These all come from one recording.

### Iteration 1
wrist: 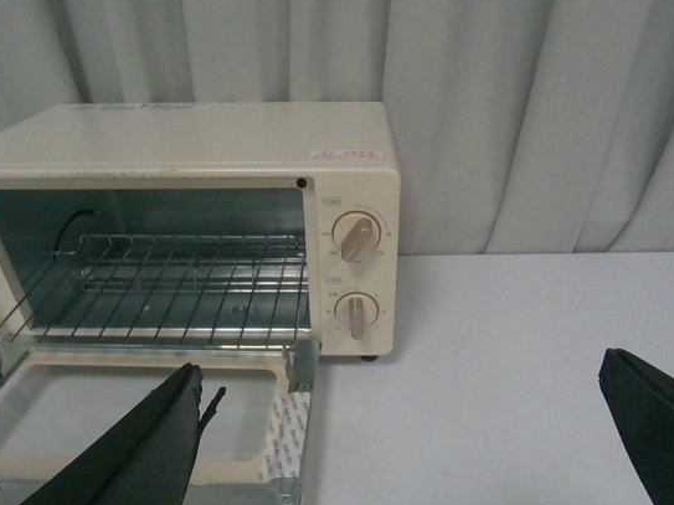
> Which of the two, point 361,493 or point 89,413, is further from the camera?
point 89,413
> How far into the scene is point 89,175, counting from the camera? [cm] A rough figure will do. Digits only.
36
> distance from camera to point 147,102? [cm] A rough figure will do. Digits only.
53
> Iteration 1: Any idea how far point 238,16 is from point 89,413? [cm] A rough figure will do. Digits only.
39

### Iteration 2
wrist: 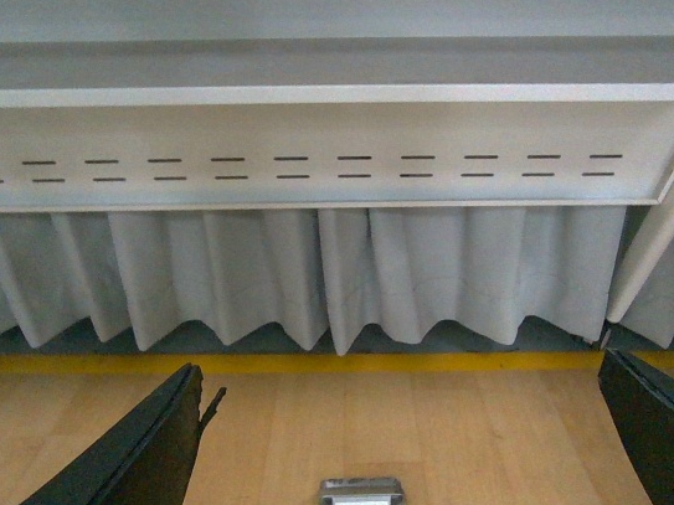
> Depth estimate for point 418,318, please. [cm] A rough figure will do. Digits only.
83
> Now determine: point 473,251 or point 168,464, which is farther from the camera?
point 473,251
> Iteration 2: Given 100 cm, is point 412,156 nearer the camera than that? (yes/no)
Yes
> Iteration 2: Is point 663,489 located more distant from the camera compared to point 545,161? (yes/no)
No
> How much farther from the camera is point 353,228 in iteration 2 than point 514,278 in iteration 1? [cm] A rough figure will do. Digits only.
18
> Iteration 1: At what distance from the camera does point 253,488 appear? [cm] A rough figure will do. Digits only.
34
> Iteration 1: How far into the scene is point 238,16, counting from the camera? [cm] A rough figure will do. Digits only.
48
